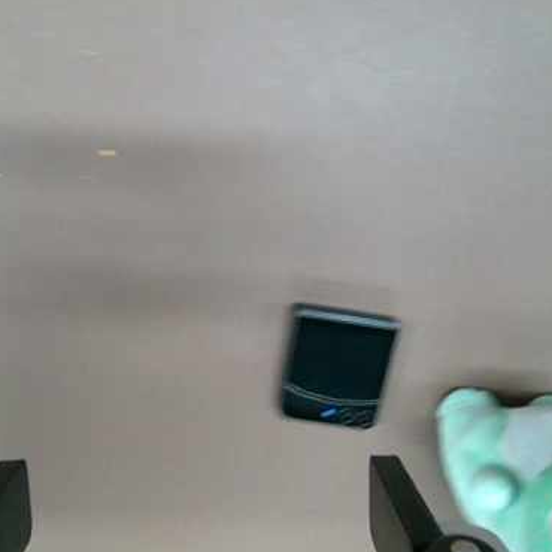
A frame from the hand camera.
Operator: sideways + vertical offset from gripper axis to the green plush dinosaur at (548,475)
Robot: 173 millimeters to the right and 68 millimeters down
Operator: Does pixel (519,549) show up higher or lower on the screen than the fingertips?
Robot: Lower
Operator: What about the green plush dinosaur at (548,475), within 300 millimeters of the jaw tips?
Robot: Yep
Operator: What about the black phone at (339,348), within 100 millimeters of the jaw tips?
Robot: Nope
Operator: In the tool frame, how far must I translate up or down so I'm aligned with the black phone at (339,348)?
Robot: 31 millimeters down
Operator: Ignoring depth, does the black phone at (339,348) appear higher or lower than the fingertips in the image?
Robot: Higher
